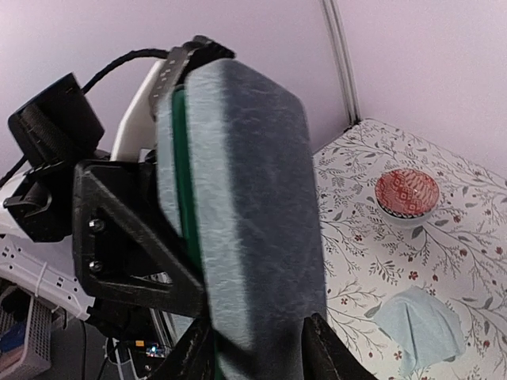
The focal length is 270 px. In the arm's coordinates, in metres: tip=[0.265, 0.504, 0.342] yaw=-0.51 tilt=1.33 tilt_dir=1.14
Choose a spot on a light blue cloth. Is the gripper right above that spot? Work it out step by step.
Light blue cloth: at (414, 318)
Spot straight below the gripper: (258, 326)
Offset right in the picture ≈ 0.137 m
Offset up in the picture ≈ 0.083 m
Picture right, in the arm's axes = (cos(yaw), sin(yaw)) = (cos(-0.51), sin(-0.51)) = (0.873, -0.488)
Picture up, in the arm's axes = (-sin(yaw), cos(yaw)) = (0.488, 0.873)
Move = offset right * picture right + offset up * picture up = 0.137 * (0.873, -0.488) + 0.083 * (0.488, 0.873) = (0.160, 0.006) m
New position = tip + move = (0.265, 0.504) + (0.160, 0.006) = (0.425, 0.510) m
Distance to move = sqrt(0.160^2 + 0.006^2) = 0.160 m
Lined up (within 0.02 m)? 0.160 >= 0.02, so no
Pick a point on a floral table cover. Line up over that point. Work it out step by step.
Floral table cover: at (453, 256)
Spot straight below the gripper: (258, 326)
Offset right in the picture ≈ 0.242 m
Offset up in the picture ≈ 0.163 m
Picture right, in the arm's axes = (cos(yaw), sin(yaw)) = (cos(-0.51), sin(-0.51)) = (0.873, -0.488)
Picture up, in the arm's axes = (-sin(yaw), cos(yaw)) = (0.488, 0.873)
Move = offset right * picture right + offset up * picture up = 0.242 * (0.873, -0.488) + 0.163 * (0.488, 0.873) = (0.291, 0.024) m
New position = tip + move = (0.265, 0.504) + (0.291, 0.024) = (0.556, 0.528) m
Distance to move = sqrt(0.291^2 + 0.024^2) = 0.292 m
Lined up already (within 0.02 m)? 0.292 >= 0.02, so no
